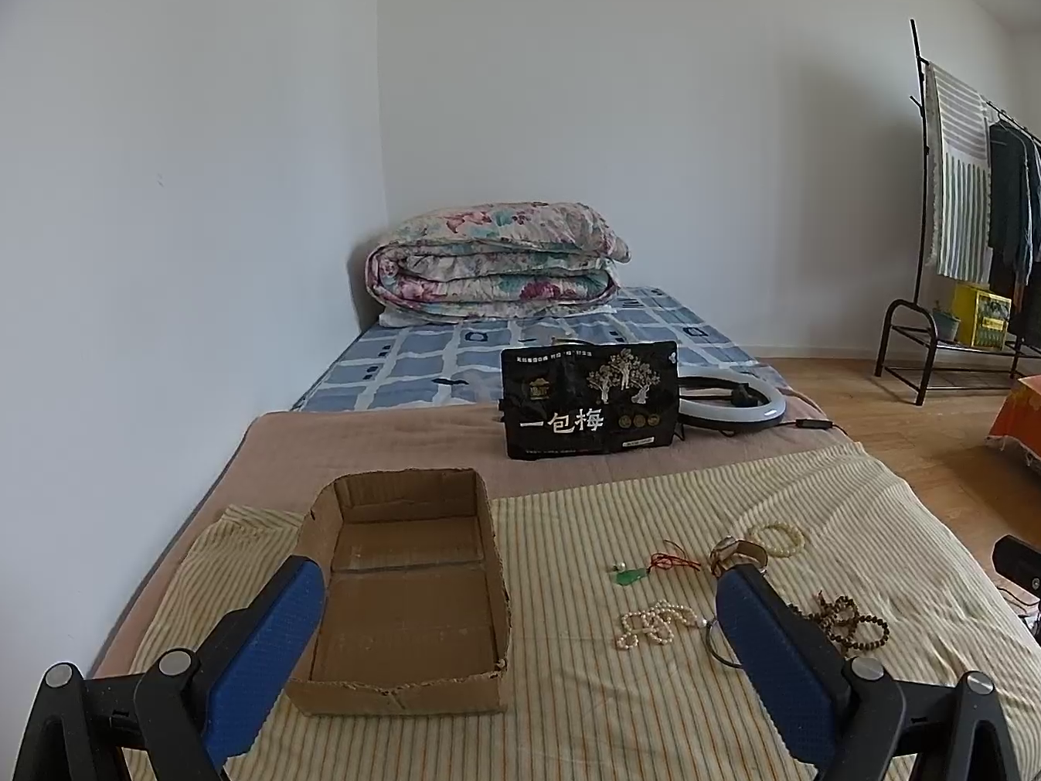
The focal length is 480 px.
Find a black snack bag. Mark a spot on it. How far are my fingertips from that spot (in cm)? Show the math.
Where the fingertips would meet: pixel (514, 552), depth ~ 13.1 cm
Black snack bag: pixel (571, 396), depth ~ 61.1 cm
Ahead = object depth - fingertip depth = 61.1 - 13.1 = 48.0 cm
Right of the fingertips ~ 7.3 cm
Down from the fingertips ~ -7.6 cm
Total distance = sqrt(ahead**2 + right**2 + down**2) = sqrt(48.0**2 + 7.3**2 + (-7.6)**2) = 49.1 cm
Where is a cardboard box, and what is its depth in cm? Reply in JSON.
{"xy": [412, 636], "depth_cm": 36.7}
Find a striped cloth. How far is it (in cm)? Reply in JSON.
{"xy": [635, 779], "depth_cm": 24.9}
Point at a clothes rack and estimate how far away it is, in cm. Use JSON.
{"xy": [919, 332], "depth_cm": 150.6}
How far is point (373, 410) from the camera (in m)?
0.817
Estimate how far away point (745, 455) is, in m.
0.610
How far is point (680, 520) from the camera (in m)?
0.495
